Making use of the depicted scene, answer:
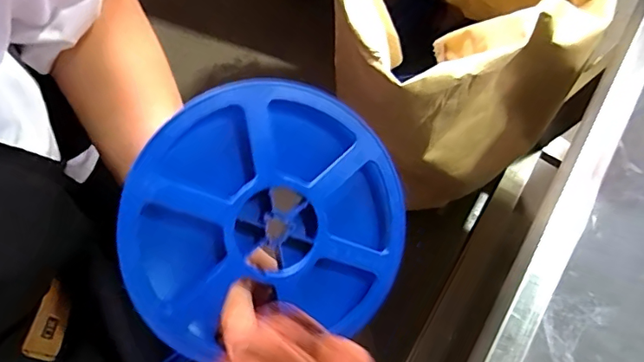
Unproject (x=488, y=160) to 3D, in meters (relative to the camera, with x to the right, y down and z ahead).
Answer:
(0.215, -0.026, 0.649)

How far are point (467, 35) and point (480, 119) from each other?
3.58 inches

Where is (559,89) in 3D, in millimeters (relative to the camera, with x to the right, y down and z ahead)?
(266, -102, 561)

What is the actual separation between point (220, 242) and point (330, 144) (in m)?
0.093

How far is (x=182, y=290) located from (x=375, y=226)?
12.9 cm

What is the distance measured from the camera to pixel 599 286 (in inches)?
15.43

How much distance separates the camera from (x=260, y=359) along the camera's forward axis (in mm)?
223

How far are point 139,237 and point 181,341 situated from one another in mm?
64

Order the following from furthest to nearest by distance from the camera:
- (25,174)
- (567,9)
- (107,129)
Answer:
1. (567,9)
2. (107,129)
3. (25,174)

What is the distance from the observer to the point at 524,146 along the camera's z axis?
2.165 feet

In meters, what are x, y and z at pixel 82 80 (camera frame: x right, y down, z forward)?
(-0.168, -0.070, 0.355)

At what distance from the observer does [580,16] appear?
20.93 inches

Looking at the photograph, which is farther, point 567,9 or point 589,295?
point 567,9

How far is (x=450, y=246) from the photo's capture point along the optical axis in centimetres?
88.0

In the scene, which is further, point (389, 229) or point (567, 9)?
point (567, 9)

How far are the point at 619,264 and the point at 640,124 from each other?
0.135 metres

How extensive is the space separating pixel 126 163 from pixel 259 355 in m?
0.195

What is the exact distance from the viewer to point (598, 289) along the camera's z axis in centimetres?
39.1

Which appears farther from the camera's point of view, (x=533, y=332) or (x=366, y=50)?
(x=366, y=50)

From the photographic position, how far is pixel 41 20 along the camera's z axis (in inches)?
12.02

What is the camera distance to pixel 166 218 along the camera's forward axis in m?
0.281

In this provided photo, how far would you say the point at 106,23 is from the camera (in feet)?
1.127

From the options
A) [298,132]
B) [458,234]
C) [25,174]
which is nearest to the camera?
[25,174]
